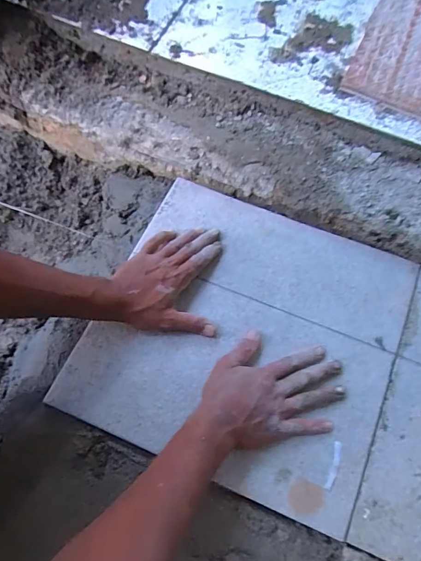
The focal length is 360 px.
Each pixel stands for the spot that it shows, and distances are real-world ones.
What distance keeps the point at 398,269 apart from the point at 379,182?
135 millimetres

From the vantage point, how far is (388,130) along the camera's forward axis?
52.1 cm

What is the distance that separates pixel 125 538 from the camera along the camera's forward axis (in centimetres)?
26.6

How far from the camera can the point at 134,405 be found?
1.483 ft

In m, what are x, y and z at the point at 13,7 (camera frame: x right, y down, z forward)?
(-0.305, -0.425, 0.636)

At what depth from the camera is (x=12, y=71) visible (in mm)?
616

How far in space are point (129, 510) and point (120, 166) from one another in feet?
1.69

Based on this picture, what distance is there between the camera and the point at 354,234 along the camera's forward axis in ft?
1.76

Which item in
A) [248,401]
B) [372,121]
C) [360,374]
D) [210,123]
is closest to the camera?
[248,401]

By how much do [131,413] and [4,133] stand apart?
0.53 meters

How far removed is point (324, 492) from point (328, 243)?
13.53 inches

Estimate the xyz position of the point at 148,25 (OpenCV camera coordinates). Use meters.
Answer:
(-0.092, -0.391, 0.607)

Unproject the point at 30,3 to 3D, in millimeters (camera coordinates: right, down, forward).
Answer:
(-276, -427, 629)

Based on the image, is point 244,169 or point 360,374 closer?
point 360,374

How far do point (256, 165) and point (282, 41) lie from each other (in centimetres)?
21.0

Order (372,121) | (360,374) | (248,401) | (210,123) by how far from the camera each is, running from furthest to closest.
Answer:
(210,123) → (372,121) → (360,374) → (248,401)

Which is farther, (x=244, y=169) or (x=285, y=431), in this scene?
(x=244, y=169)

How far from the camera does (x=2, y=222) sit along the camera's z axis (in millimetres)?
655

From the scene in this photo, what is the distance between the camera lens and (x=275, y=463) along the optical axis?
0.41 meters

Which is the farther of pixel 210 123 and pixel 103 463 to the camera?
pixel 210 123

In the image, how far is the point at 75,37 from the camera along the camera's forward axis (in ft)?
2.08

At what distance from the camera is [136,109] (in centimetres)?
60.3

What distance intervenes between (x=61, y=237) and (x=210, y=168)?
277mm
